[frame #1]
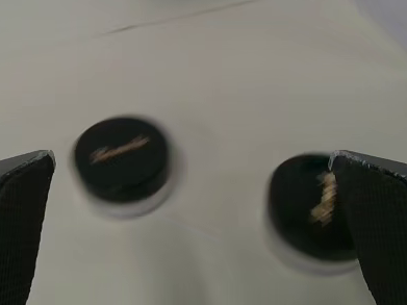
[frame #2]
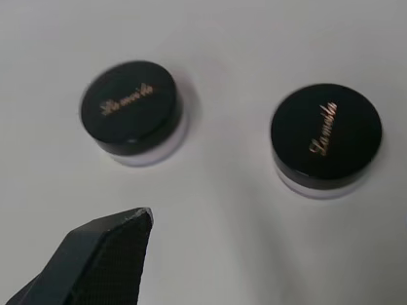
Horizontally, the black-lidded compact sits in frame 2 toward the right.
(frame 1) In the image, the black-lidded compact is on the left.
